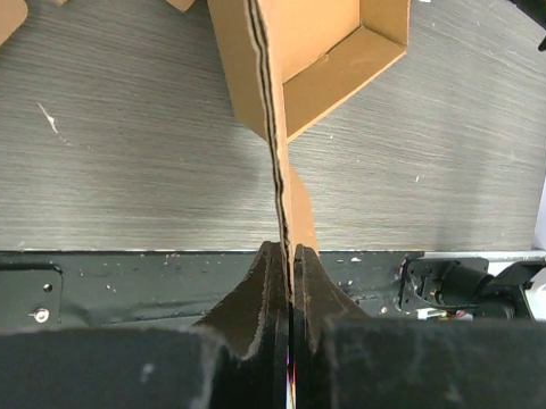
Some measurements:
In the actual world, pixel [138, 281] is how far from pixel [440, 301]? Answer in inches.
17
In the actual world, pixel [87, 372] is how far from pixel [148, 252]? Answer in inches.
15
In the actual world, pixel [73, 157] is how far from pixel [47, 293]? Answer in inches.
4
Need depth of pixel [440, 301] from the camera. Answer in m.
0.62
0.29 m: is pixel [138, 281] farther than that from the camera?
yes
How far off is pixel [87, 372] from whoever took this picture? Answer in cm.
3
